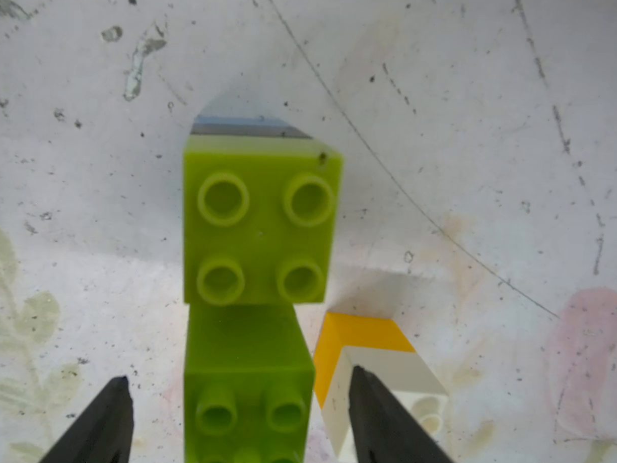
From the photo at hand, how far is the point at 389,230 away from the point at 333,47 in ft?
0.230

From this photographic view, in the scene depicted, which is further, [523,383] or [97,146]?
[523,383]

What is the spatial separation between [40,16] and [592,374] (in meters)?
0.285

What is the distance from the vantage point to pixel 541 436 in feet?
0.730

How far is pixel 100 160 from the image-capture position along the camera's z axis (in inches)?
4.14

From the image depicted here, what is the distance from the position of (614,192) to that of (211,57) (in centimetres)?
17.5

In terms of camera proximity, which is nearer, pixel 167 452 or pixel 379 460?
pixel 379 460

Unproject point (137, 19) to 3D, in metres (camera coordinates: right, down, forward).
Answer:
(-0.054, -0.062, 0.094)

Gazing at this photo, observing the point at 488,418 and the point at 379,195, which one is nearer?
the point at 379,195

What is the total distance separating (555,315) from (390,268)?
8.9 cm

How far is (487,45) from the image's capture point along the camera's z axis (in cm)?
13.1

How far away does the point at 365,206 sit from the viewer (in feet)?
0.464

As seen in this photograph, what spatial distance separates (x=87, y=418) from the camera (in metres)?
0.071

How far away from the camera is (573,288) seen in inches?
7.35

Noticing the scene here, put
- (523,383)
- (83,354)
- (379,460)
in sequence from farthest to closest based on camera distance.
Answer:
(523,383)
(83,354)
(379,460)

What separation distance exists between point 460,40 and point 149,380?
17.4 cm

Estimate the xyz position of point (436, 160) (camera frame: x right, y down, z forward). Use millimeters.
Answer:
(47, -26, 142)

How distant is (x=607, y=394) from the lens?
222 millimetres

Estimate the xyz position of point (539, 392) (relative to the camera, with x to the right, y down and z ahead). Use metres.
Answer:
(0.113, 0.075, 0.208)

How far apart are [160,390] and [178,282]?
0.168 ft

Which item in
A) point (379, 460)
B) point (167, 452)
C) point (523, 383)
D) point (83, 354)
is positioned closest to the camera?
point (379, 460)

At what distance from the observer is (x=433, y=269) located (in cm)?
16.1

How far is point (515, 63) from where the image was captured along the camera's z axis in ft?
0.449
